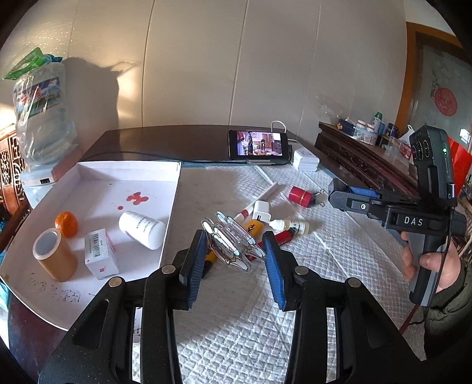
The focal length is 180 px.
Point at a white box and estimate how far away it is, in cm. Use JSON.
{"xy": [100, 261], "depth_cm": 14.2}
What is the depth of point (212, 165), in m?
0.41
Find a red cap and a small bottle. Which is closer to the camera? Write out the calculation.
Red cap: pixel (297, 195), depth ≈ 31.7 cm
Small bottle: pixel (300, 227), depth ≈ 25.2 cm
Comparison: 25.2 < 31.7
Closer: small bottle
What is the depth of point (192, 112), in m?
0.70
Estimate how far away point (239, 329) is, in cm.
13.9
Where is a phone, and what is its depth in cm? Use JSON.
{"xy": [259, 147], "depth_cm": 43.1}
